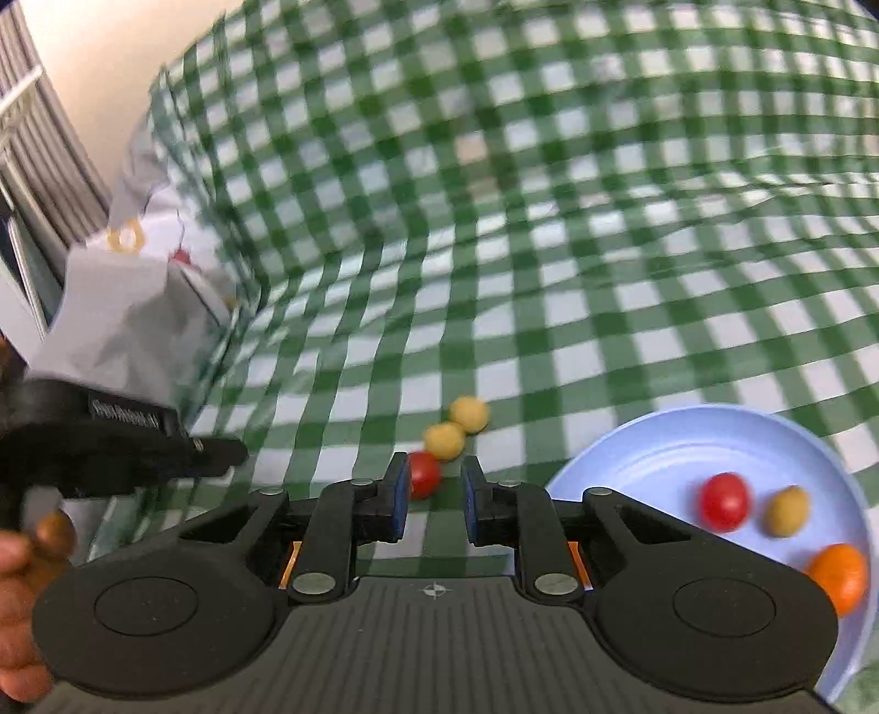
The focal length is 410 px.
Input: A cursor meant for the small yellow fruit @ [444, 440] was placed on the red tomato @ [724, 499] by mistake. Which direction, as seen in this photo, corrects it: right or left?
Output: Left
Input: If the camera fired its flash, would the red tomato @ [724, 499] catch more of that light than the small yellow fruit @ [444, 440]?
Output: Yes
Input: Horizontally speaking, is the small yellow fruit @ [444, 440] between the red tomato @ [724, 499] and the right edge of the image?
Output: No
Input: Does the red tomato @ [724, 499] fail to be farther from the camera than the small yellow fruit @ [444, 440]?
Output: Yes
